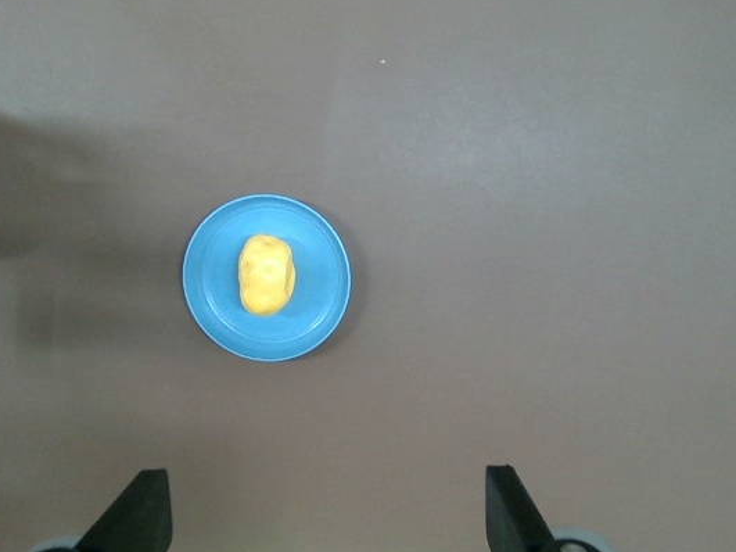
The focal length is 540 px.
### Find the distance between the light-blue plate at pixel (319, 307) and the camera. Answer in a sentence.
That's 645 millimeters.

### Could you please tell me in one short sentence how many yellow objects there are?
There is one yellow object.

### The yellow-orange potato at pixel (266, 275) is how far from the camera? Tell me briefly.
Somewhere near 592 millimeters.

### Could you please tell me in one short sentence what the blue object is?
The blue object is a plate.

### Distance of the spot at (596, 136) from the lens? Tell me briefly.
616 millimeters from the camera.

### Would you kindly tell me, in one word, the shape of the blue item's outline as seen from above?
Round

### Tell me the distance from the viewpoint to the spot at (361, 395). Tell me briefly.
Estimated at 670 millimeters.

